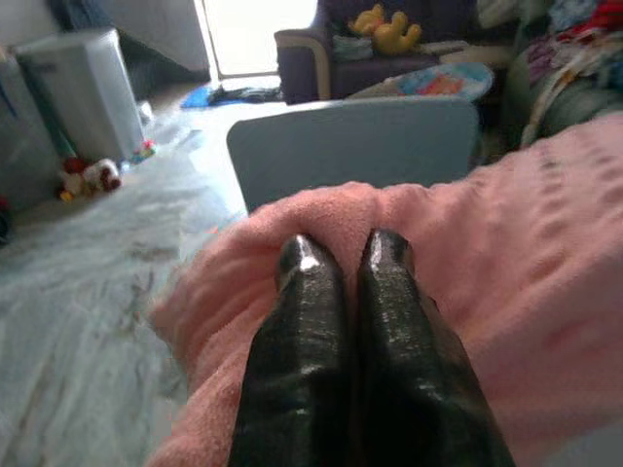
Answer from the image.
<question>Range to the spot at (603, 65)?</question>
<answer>Approximately 43.0 inches.</answer>
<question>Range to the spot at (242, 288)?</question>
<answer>Approximately 4.5 inches.</answer>
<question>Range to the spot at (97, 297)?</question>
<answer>Approximately 49.1 inches.</answer>
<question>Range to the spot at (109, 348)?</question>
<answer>Approximately 42.9 inches.</answer>
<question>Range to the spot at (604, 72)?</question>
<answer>Approximately 42.5 inches.</answer>
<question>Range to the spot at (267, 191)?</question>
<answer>Approximately 24.1 inches.</answer>
